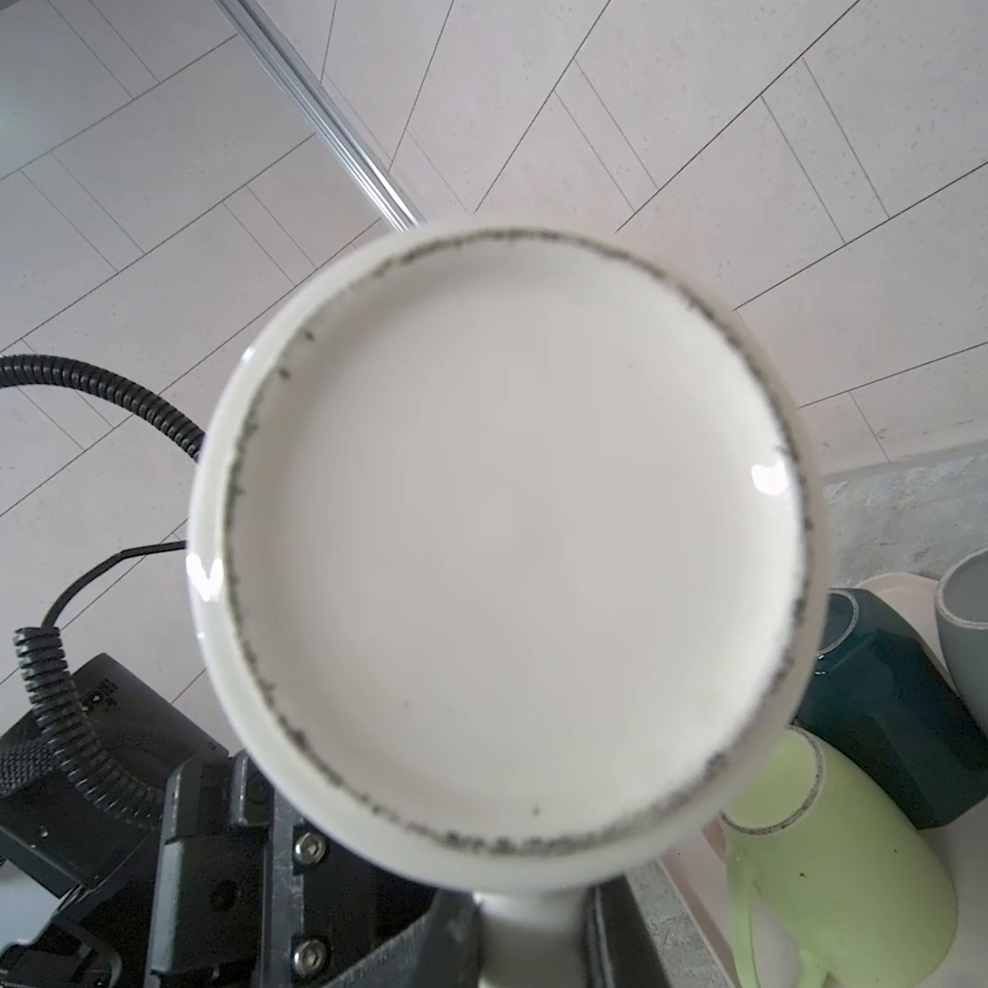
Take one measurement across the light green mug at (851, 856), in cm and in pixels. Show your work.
Actual size ≈ 9.4 cm
Edge pixels: (730, 896), (918, 835)
Size in the image = √((918 - 730)² + (896 - 835)²) = 198 px
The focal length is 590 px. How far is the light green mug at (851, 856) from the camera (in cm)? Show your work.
Distance = focal length × actual size / size in the image = 590 × 9.4 / 198 = 28.0 cm
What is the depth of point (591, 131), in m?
0.575
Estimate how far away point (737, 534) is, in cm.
6.1
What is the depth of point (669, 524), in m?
0.061
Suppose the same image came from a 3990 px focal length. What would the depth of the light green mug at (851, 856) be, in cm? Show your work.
Distance = focal length × actual size / size in the image = 3990 × 9.4 / 198 = 189.4 cm
